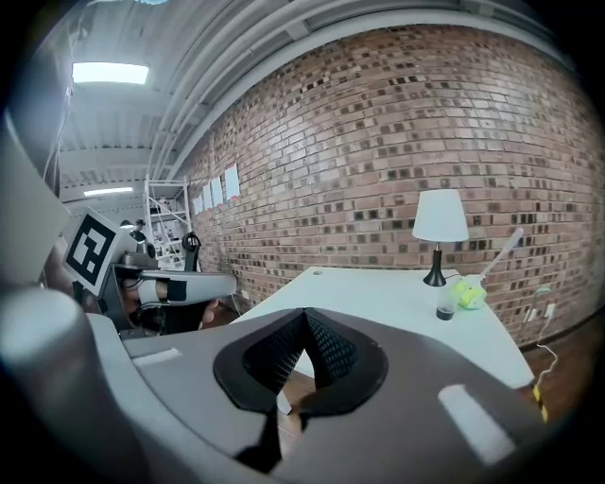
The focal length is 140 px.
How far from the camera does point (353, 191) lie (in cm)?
69.2

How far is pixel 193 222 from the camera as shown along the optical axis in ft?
5.804

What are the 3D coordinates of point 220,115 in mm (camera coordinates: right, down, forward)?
(-924, -1343, 1137)

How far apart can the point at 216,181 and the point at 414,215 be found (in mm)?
1659

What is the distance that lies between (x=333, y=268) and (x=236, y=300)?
1.273 metres

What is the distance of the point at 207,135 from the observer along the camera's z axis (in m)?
1.302

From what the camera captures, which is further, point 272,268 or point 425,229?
point 272,268

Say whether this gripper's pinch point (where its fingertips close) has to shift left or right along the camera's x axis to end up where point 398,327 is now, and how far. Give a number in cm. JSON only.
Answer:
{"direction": "right", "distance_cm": 25.4}

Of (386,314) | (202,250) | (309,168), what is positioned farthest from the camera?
(202,250)

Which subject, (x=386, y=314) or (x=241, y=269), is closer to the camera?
(x=386, y=314)

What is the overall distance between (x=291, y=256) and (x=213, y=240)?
113.0 centimetres

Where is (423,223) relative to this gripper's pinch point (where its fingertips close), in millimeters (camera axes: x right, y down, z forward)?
(418, -104, 303)

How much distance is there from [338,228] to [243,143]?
3.453 feet

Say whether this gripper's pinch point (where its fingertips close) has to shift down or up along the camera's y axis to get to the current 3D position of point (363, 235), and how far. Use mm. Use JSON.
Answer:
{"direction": "up", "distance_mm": 66}

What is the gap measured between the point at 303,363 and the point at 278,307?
24.6cm

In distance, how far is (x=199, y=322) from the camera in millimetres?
131

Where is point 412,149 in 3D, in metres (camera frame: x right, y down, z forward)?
(0.502, -0.414, 0.510)

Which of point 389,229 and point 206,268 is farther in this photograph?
point 206,268

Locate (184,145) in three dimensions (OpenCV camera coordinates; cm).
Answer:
(-197.5, -153.3, 167.4)

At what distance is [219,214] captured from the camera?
1.333 meters

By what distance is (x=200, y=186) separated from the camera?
1494mm

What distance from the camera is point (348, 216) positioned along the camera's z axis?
0.729 meters

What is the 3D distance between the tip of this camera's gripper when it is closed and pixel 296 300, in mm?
460

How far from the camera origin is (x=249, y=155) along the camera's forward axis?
3.290 ft

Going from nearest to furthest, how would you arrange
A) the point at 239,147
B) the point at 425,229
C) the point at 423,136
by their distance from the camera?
the point at 425,229 < the point at 423,136 < the point at 239,147

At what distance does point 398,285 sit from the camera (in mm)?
495

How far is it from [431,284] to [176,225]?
3430mm
